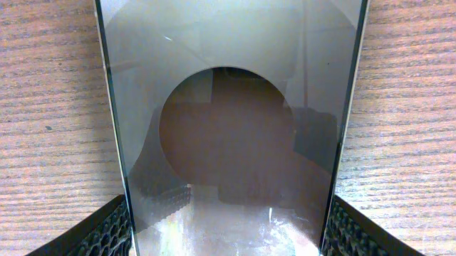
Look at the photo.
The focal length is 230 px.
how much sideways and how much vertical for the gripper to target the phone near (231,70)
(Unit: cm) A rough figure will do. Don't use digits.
Zero centimetres to the right, six centimetres up

